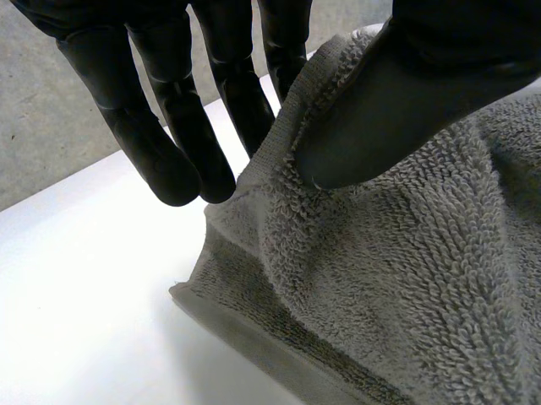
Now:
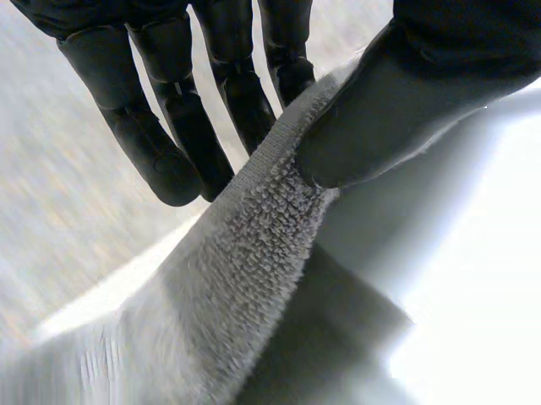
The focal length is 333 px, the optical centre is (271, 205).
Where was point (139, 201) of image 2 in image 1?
[27, 131]
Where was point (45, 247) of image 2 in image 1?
out of view
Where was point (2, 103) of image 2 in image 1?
out of view
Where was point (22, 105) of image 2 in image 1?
out of view
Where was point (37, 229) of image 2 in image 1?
out of view
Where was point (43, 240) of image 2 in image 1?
out of view
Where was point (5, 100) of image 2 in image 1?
out of view
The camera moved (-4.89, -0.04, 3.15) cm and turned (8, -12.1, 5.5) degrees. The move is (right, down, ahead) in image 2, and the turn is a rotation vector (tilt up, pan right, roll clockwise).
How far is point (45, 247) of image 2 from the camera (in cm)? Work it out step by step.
Match in image 1: out of view, so can't triangulate
Estimated depth ≈ 56.9 cm
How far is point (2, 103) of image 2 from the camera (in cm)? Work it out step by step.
Match in image 1: out of view, so can't triangulate
Estimated depth ≈ 51.5 cm
